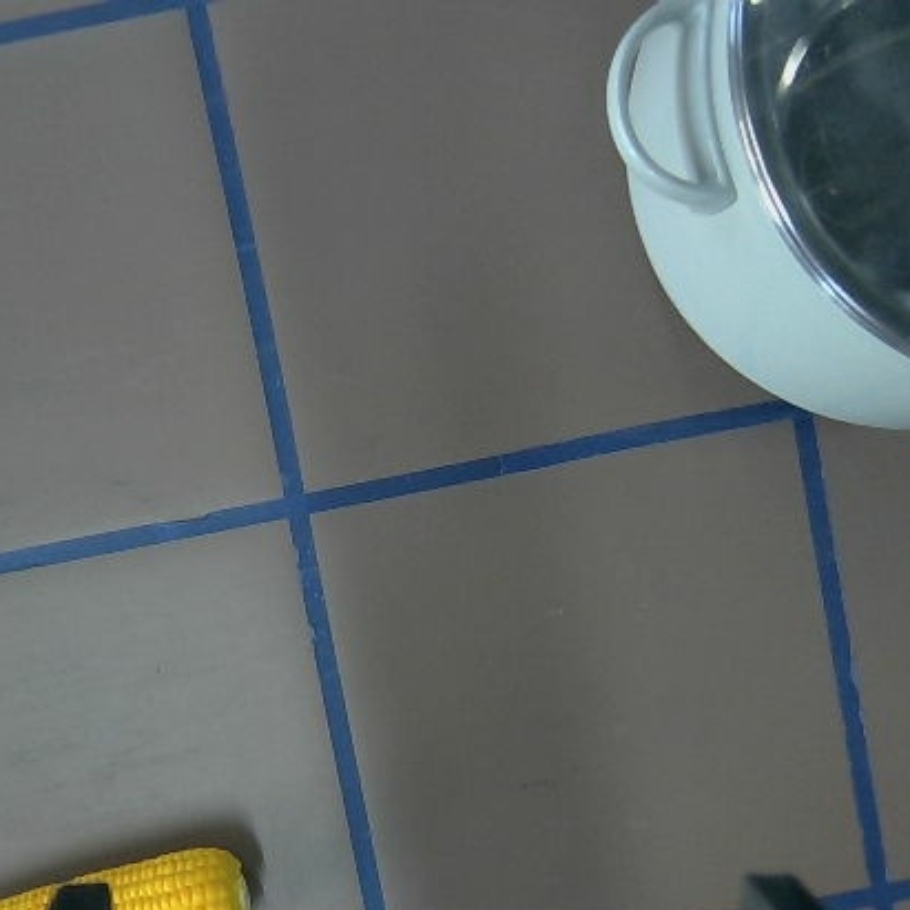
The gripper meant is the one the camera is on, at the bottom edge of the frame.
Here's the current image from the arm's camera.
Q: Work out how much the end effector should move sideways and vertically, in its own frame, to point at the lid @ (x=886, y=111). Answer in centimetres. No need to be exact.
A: 22 centimetres to the right, 21 centimetres up
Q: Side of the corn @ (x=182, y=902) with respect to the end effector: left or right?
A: left
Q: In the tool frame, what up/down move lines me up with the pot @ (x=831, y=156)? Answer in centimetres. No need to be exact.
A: 19 centimetres up
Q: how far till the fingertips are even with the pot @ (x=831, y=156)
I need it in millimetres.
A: approximately 292 millimetres
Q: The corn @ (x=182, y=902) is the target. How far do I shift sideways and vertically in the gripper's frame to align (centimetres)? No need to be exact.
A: 8 centimetres to the left, 13 centimetres down
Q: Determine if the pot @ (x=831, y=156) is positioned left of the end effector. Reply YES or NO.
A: NO
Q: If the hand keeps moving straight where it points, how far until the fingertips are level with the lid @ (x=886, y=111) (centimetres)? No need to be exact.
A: approximately 29 centimetres
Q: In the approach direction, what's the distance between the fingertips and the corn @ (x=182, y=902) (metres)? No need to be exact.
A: approximately 0.27 metres
